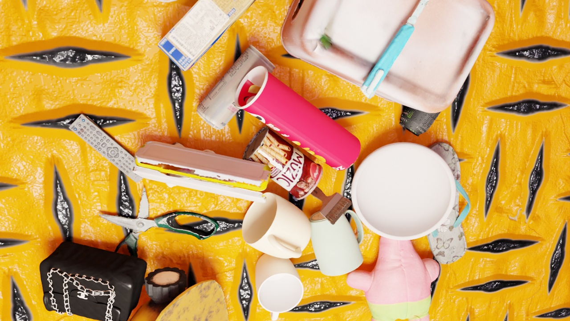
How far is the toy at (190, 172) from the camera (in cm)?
68.5
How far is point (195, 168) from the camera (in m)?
0.598
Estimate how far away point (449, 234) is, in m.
0.763
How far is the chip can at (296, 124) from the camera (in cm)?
64.6
